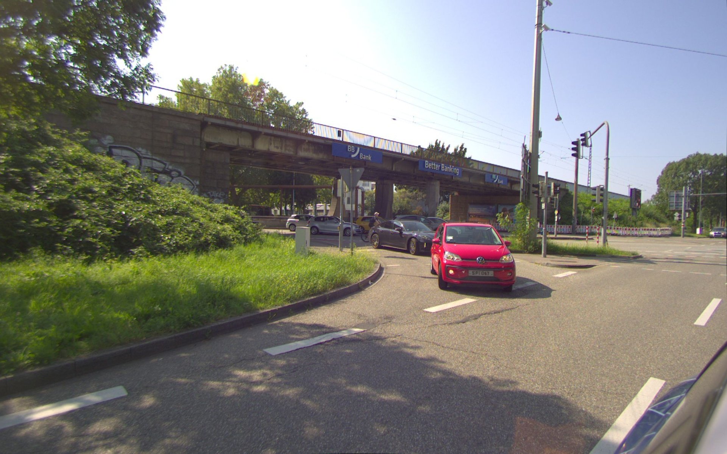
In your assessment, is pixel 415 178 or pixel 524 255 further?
pixel 415 178

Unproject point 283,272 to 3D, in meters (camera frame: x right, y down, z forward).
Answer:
(-1.43, 0.91, 7.14)

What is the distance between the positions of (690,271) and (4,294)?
1615 centimetres

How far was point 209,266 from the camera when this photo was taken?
8.30m

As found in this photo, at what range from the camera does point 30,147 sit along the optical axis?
11060 millimetres

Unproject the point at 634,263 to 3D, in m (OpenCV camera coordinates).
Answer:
(9.69, 1.39, 13.18)

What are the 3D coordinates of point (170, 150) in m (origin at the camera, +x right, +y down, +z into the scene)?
(-9.70, -3.58, 19.41)

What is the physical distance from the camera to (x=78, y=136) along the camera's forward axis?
1688cm

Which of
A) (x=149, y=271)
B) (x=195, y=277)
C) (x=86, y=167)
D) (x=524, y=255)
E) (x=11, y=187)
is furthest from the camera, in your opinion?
(x=524, y=255)

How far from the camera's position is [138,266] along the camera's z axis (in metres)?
7.42

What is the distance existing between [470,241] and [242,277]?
16.4 feet

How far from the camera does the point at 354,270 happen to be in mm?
9355

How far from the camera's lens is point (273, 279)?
682 cm

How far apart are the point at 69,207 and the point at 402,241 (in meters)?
11.9

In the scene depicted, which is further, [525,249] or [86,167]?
[525,249]

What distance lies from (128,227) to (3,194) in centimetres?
244

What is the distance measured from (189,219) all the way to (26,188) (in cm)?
381

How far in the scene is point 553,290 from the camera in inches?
318

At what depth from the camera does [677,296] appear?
25.0 ft

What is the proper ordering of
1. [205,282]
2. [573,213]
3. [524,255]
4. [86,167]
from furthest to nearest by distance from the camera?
[573,213] → [524,255] → [86,167] → [205,282]

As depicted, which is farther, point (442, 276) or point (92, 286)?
point (442, 276)

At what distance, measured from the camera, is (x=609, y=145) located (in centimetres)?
1764

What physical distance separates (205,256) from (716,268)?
15.8 meters
